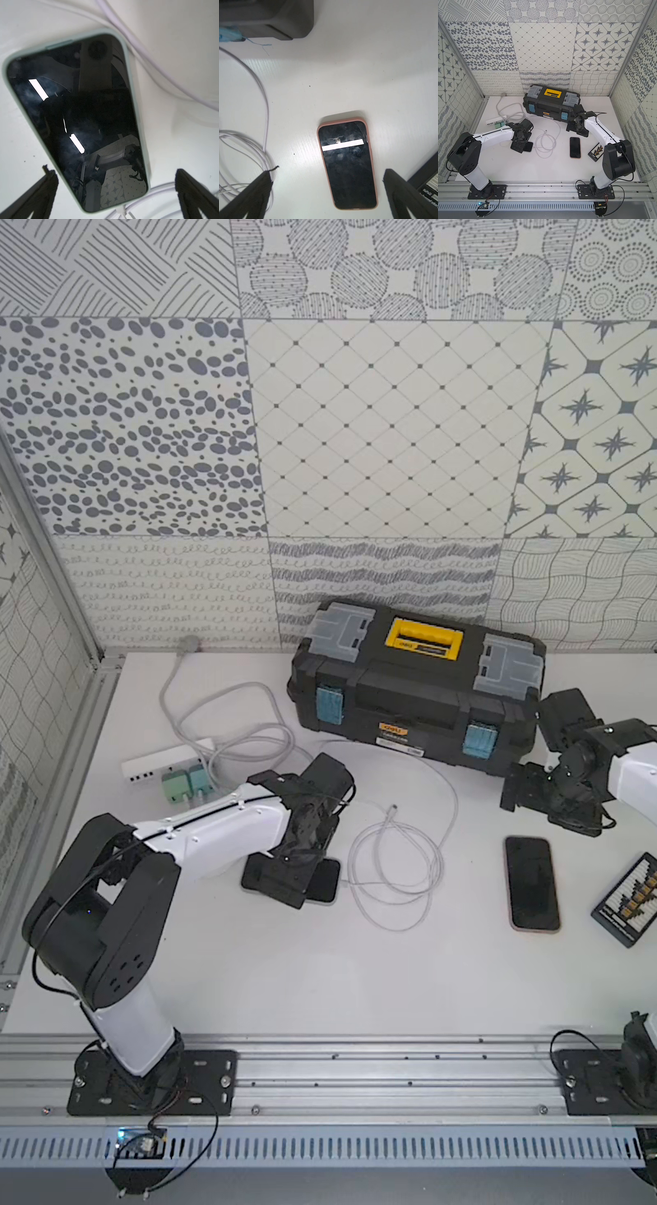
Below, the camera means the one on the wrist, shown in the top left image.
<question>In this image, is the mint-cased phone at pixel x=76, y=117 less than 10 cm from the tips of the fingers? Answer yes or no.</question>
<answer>yes</answer>
